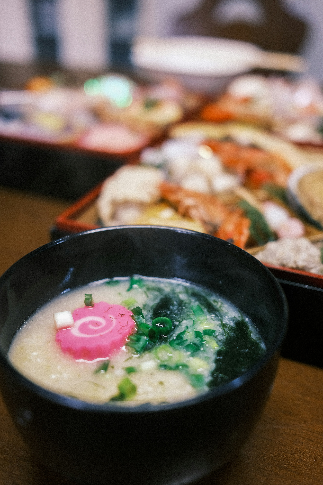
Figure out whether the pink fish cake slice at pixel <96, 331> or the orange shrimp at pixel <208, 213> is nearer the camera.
That would be the pink fish cake slice.
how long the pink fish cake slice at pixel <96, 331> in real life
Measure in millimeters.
About 34 millimeters.
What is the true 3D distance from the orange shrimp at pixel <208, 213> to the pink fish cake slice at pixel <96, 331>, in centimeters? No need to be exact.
That's roughly 12 centimeters.
